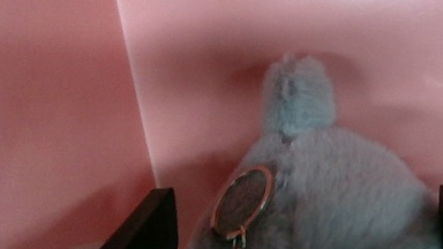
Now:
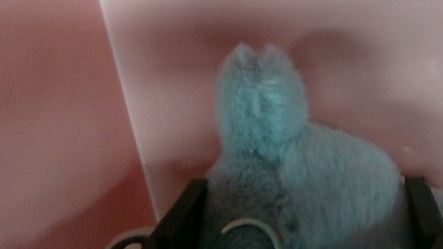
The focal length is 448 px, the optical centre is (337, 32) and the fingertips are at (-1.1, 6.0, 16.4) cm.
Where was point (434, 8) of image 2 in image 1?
[431, 31]
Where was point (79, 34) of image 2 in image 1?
[103, 57]
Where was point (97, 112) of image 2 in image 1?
[117, 129]
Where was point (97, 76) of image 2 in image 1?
[118, 96]
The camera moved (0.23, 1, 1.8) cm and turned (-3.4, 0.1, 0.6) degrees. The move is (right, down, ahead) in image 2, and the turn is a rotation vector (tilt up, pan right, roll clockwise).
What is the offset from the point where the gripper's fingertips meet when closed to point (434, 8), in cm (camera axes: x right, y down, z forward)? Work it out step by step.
Match in image 1: (431, 31)
Lens distortion: small
Corrected for the turn = (431, 31) rotated by (3.4, -0.1, -0.6) degrees = (430, 3)
Shift in y = 3 - 8 = -5 px, too small to triangulate
Depth ~ 17.0 cm
Right of the camera = (x - centre x) * depth / focal length = (434 - 337) * 17.0 / 448 = 3.7 cm
Down from the camera = (y - centre y) * depth / focal length = (8 - 32) * 17.0 / 448 = -0.9 cm
Offset = (right, down, depth) - fingertips = (3.7, -0.9, 17.0) - (-1.1, 6.0, 16.4) = (4.8, -6.9, 0.6) cm
If I closed now, would that point be between the fingertips? no
